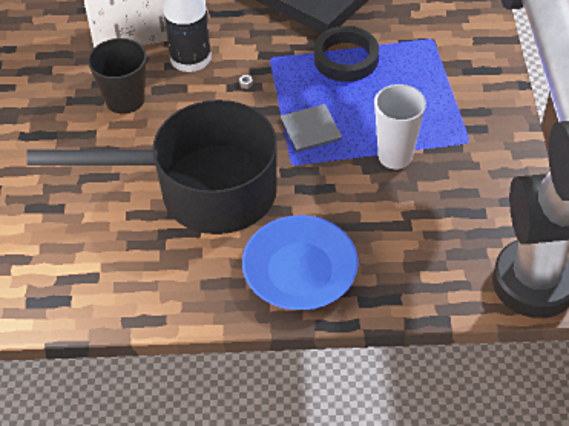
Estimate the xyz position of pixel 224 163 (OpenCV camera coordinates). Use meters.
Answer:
(-0.087, -0.073, 1.538)

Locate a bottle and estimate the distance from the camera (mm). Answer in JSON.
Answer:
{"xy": [186, 23], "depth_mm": 1584}

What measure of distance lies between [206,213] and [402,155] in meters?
0.296

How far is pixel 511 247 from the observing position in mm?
1395

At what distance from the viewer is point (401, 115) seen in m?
1.514

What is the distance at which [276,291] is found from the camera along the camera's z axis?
1392 mm

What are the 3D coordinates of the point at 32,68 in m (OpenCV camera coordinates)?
(-0.401, -0.231, 1.675)

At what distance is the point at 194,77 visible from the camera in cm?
165.5

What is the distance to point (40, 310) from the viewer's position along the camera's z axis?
4.566 ft

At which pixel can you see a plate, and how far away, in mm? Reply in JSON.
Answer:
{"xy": [299, 262], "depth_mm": 1425}

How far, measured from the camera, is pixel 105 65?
1.601 meters

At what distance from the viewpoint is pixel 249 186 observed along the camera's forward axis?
1.400 meters

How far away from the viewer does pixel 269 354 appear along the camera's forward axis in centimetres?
221.6

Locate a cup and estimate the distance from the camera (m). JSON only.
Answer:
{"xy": [397, 132], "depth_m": 1.455}
